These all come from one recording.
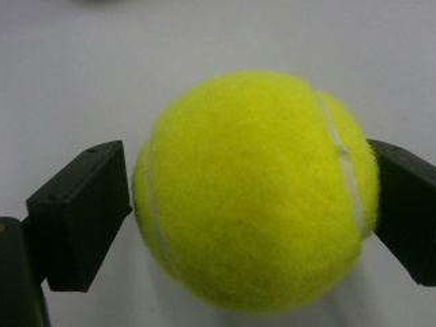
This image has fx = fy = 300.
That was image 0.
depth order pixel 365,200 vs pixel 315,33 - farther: pixel 315,33
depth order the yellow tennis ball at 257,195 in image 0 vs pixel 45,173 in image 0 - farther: pixel 45,173 in image 0
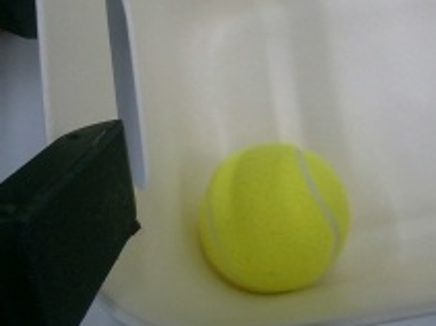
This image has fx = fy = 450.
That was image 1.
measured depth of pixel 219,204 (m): 0.195
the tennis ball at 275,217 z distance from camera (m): 0.187
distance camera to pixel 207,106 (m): 0.255
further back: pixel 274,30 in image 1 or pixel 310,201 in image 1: pixel 274,30 in image 1
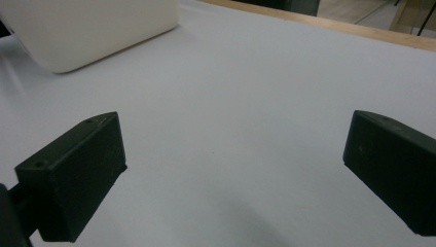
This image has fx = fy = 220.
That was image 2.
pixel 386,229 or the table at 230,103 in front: pixel 386,229
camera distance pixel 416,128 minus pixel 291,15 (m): -0.266
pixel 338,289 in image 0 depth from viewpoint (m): 0.110
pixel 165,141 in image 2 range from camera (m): 0.208
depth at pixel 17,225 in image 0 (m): 0.066
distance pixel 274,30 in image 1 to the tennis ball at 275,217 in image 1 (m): 0.126
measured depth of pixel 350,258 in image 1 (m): 0.221
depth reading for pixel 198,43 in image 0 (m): 0.141
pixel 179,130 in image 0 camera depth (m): 0.069
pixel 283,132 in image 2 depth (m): 0.204
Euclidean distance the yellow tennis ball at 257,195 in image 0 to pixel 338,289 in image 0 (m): 0.075
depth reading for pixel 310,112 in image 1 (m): 0.247
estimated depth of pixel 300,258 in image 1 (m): 0.185
